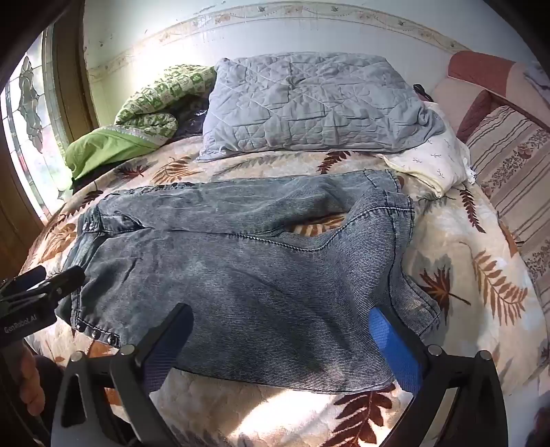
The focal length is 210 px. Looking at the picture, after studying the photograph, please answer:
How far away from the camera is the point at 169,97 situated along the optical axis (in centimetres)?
49.1

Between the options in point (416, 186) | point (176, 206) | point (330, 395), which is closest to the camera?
point (330, 395)

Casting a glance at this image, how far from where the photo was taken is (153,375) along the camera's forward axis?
0.062 metres

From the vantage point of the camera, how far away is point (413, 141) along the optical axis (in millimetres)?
395

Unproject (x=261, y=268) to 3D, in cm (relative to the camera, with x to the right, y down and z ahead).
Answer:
(-2.1, 3.1, 24.6)

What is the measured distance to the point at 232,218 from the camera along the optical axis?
267 mm

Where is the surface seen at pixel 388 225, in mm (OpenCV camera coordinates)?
(104, -16, 181)

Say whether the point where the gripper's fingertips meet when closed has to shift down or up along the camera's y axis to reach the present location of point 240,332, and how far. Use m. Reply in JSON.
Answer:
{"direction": "down", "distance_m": 0.050}

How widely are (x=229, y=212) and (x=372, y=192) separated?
0.182 m

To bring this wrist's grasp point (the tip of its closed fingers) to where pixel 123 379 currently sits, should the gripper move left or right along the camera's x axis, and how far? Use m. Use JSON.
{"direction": "left", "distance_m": 0.055}

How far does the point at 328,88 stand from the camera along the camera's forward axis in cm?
41.6

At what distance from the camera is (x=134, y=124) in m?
0.486

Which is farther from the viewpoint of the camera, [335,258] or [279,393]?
[335,258]

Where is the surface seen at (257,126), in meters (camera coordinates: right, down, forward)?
(-0.050, -0.276, 0.446)

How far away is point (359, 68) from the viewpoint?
0.415m

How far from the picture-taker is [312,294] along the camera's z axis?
0.221 metres

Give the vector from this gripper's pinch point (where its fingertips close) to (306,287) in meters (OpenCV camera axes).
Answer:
(0.029, 0.013, 0.099)

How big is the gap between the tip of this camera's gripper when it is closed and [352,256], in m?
0.087

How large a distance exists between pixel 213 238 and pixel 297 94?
406mm

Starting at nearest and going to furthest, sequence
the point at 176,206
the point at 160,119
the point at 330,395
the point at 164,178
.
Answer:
1. the point at 330,395
2. the point at 176,206
3. the point at 164,178
4. the point at 160,119

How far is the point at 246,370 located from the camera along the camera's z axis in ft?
0.531

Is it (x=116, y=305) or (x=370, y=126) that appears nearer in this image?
(x=116, y=305)

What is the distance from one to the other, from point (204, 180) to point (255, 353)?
37.5cm

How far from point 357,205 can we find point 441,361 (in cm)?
17.0

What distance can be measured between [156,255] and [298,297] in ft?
0.656

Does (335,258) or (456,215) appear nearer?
(335,258)

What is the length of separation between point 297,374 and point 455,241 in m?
0.310
